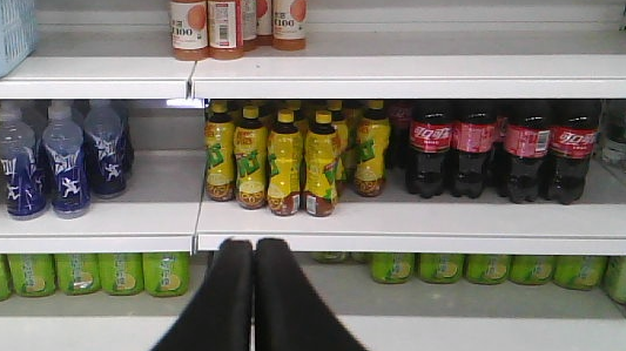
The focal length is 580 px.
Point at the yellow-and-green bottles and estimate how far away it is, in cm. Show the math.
Pixel: (287, 162)
Edges: (283, 215), (286, 109)
Span in pixels = sqrt((286 - 283)^2 + (215 - 109)^2) = 106 px
Real span ≈ 20.6 cm
Depth = focal length * real span / span in pixels = 580 * 20.6 / 106 = 112.7 cm
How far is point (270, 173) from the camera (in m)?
1.095
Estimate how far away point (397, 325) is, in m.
1.192
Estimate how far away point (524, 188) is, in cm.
113.4
